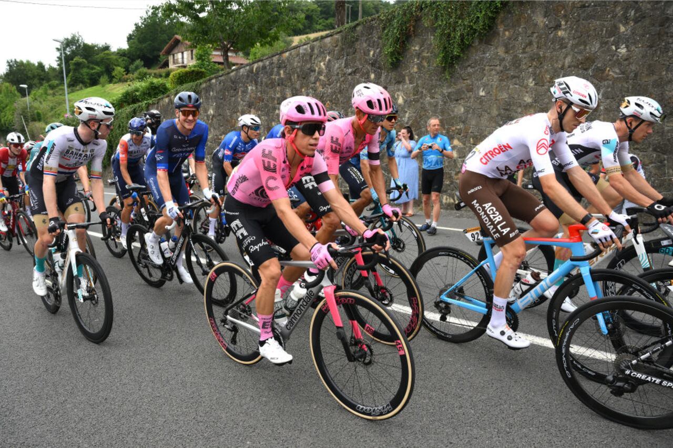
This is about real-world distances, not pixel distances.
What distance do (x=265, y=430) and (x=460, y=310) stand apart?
2.06 meters

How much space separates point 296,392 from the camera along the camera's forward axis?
3.54 m

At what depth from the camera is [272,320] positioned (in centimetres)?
371

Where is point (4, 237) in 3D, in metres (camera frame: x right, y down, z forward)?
(-6.29, 0.26, 9.34)

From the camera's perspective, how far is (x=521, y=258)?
150 inches

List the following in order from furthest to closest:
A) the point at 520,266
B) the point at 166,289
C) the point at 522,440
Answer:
1. the point at 166,289
2. the point at 520,266
3. the point at 522,440

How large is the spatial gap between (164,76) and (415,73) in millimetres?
59145

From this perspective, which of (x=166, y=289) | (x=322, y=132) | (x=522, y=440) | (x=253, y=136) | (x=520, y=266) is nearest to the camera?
(x=522, y=440)

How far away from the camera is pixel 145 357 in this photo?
4.20 m

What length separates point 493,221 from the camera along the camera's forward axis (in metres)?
3.90

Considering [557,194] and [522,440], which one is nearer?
[522,440]

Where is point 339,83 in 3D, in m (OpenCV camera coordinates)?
(0.09, -4.43, 15.55)

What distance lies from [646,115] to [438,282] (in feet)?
8.76

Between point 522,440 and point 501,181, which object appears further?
point 501,181

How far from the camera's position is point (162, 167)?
5.98 metres

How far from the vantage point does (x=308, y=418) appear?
3.19 metres

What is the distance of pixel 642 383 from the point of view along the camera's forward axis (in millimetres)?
2971

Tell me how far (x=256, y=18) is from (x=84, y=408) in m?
40.2

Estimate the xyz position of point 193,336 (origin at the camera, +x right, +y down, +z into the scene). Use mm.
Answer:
(-1358, 1067, 4672)

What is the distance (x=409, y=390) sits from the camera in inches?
116

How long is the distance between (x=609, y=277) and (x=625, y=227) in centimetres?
50

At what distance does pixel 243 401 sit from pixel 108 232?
18.8 ft

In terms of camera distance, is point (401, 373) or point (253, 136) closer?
point (401, 373)
